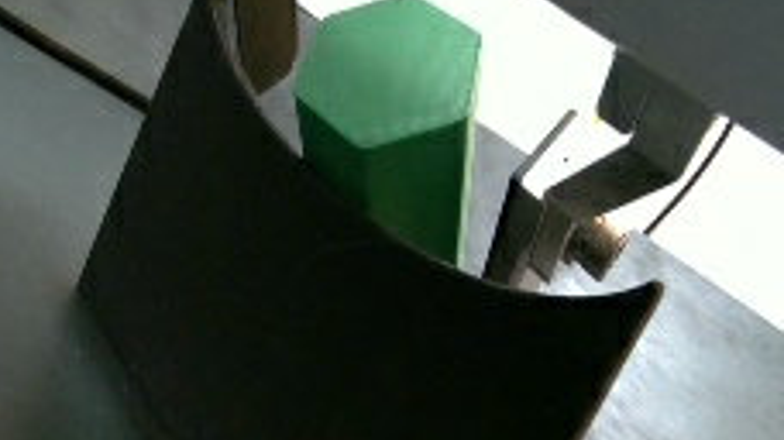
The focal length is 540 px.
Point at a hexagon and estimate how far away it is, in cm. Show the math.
Pixel: (386, 91)
Opposite edges: (301, 119), (473, 131)
Size in the image = √((473 - 301)² + (131 - 119)²) = 172 px
Physical size ≈ 3.5 cm
Distance from the camera = focal length · physical size / size in the image = 540 · 3.5 / 172 = 11.0 cm
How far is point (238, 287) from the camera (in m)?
0.12
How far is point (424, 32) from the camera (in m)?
0.12
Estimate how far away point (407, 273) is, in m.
0.10
